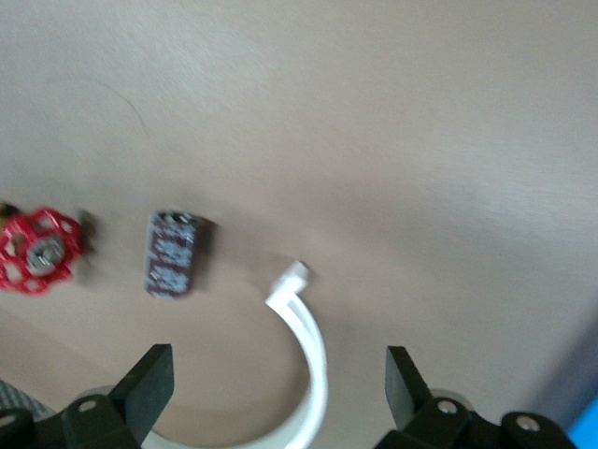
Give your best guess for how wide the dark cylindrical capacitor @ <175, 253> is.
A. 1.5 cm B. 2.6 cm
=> B.
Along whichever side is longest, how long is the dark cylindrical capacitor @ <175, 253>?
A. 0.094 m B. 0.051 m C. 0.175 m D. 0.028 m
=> B.
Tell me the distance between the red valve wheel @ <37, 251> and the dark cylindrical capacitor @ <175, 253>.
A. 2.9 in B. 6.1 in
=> A.
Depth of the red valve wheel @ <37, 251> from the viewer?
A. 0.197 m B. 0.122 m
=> A.
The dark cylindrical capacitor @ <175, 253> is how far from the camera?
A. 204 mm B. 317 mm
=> A.
